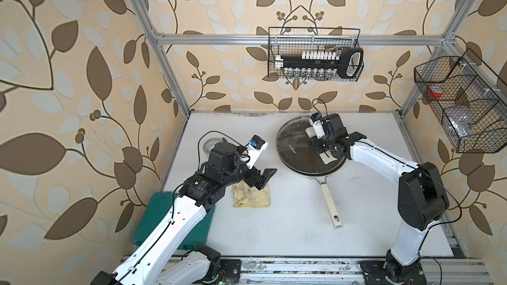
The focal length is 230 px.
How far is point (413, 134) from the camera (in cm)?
119.2
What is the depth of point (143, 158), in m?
0.896
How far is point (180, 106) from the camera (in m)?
1.210
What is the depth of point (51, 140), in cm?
54.7
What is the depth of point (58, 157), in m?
0.564
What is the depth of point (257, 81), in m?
1.117
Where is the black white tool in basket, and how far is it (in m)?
(311, 63), 0.847 m
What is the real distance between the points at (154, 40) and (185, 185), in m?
0.712
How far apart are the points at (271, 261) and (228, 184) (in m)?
0.376
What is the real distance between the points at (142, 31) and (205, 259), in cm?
86.8
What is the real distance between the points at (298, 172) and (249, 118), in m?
0.462
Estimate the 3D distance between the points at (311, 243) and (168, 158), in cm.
76.5
